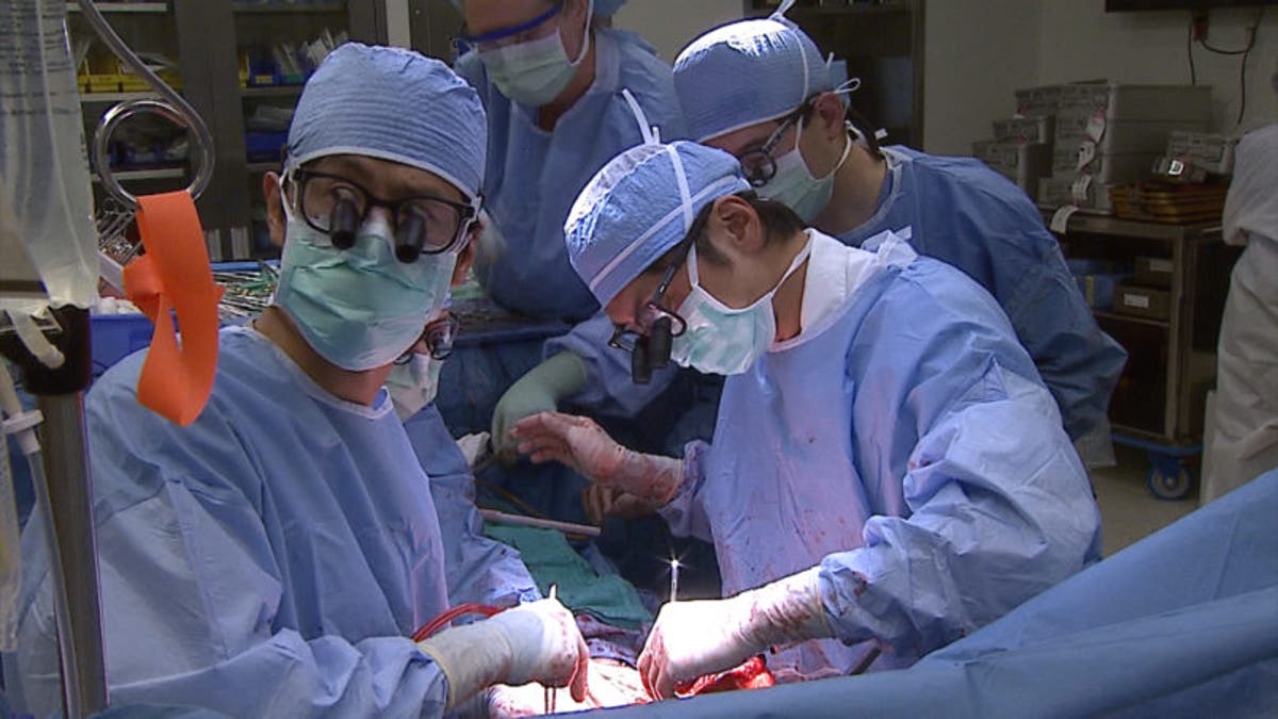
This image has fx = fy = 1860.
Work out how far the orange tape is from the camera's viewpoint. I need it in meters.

1.25

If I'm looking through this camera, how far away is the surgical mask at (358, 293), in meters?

1.68

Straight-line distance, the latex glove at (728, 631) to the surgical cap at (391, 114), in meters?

0.60

